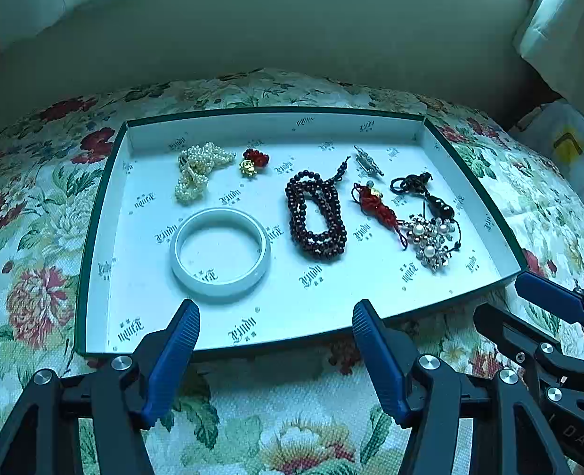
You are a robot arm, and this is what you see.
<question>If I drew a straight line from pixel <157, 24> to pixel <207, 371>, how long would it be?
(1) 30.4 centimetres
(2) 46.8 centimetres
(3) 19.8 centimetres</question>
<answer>(2)</answer>
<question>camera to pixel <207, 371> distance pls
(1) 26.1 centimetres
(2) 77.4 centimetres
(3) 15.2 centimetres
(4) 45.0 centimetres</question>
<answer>(3)</answer>
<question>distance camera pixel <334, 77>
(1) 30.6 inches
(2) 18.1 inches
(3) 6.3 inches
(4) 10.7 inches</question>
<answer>(2)</answer>
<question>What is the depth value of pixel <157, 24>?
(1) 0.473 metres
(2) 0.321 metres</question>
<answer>(2)</answer>
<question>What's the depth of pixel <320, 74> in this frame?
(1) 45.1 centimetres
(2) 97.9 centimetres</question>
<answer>(1)</answer>
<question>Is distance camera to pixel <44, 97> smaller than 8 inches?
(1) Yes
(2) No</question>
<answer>(2)</answer>
